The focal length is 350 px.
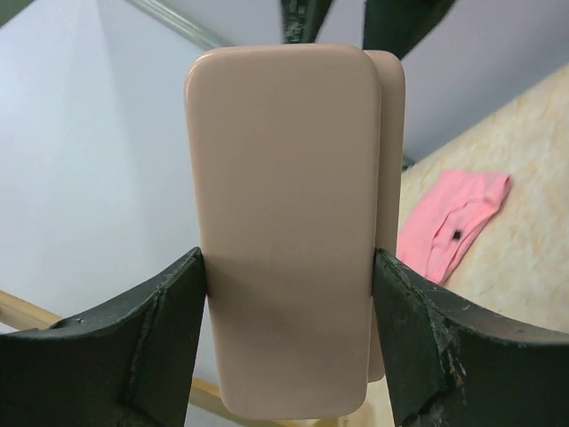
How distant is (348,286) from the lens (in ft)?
0.444

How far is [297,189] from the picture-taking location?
12.4 centimetres

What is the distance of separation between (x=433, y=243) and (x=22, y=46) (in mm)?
858

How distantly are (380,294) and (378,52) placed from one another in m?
0.091

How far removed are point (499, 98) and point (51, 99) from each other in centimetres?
89.0

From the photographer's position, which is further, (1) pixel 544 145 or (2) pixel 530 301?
(1) pixel 544 145

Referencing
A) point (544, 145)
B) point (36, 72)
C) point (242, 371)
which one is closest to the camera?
point (242, 371)

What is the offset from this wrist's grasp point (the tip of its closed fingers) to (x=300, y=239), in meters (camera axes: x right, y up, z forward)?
(0.003, 0.010, -0.019)

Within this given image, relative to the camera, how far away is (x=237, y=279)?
0.135 meters

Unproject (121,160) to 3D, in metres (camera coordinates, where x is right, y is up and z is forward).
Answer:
(-0.337, 0.107, 0.693)

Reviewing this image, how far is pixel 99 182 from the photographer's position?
2.183 feet

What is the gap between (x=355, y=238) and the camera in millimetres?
130

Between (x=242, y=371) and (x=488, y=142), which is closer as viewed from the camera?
(x=242, y=371)

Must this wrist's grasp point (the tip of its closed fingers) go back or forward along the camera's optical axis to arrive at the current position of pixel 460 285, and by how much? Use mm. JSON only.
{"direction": "forward", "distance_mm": 350}

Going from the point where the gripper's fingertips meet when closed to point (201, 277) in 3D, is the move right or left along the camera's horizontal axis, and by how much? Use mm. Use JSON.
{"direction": "left", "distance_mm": 35}

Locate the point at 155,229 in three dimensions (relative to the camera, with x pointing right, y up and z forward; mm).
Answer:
(-266, -31, 687)

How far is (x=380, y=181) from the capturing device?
13.6 cm

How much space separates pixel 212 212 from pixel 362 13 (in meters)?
0.700

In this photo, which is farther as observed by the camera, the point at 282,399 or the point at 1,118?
the point at 1,118

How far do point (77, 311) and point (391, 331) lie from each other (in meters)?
0.644

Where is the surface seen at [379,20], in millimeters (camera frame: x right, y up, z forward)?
(66, 141, 251)

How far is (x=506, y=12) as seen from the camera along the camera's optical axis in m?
0.570

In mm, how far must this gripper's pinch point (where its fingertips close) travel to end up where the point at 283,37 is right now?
144

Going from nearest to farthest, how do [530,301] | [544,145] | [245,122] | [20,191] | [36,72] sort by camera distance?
1. [245,122]
2. [530,301]
3. [544,145]
4. [20,191]
5. [36,72]

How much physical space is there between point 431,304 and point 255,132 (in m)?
0.076

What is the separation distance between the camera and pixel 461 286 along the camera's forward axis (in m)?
0.494

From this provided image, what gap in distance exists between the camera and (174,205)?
0.713 m
